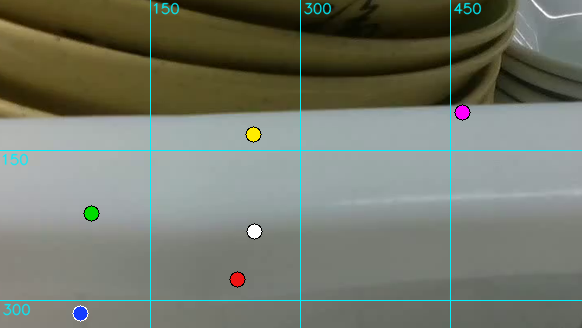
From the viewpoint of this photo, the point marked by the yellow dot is 0.12 m away.
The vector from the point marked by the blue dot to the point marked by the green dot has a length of 0.03 m.
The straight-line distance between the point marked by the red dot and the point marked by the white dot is 0.01 m.
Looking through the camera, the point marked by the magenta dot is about 0.12 m away.
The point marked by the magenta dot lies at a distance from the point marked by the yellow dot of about 0.04 m.
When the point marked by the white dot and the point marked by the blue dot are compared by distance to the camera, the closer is the point marked by the white dot.
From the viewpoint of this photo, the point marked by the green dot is 0.10 m away.
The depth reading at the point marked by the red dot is 0.11 m.
